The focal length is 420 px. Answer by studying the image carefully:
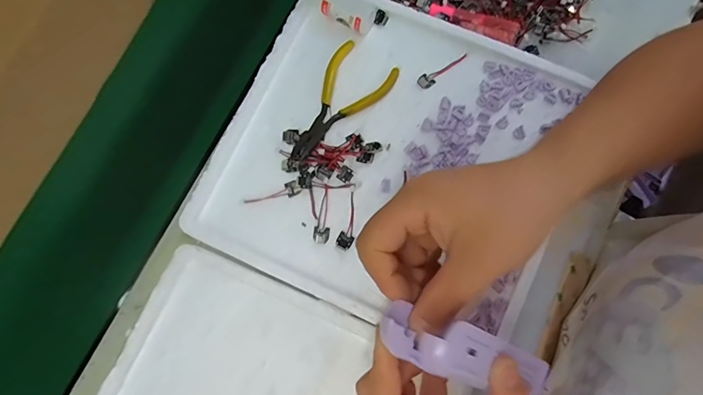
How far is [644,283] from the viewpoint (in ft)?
0.746

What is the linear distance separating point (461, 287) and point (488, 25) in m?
0.250

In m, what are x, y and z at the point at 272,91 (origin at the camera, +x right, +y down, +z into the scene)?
(-0.066, -0.090, 0.362)

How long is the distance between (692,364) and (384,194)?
22.0cm

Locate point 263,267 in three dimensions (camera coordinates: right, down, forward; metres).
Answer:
(-0.068, 0.055, 0.335)

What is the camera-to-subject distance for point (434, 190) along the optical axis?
0.680ft

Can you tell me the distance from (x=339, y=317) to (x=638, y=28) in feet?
1.855

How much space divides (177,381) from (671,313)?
334 millimetres

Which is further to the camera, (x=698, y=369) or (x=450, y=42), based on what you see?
(x=450, y=42)

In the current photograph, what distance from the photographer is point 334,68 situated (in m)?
0.360

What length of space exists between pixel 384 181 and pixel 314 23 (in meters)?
0.151

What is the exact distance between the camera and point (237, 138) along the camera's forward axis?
35.9cm

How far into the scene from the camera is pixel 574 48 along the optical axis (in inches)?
14.15

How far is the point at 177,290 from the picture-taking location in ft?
1.111

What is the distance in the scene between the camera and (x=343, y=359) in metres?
0.314

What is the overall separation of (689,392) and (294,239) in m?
0.265

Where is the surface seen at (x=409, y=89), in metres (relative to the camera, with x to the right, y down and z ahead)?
(0.050, -0.093, 0.354)

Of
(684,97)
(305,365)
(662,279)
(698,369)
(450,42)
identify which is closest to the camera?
(698,369)

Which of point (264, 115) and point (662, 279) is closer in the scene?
point (662, 279)

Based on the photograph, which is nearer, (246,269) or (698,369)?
(698,369)

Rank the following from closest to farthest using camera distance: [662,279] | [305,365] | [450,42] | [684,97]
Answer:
[662,279]
[684,97]
[305,365]
[450,42]

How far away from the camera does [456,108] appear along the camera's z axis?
1.122ft

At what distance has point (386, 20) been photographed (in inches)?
14.36
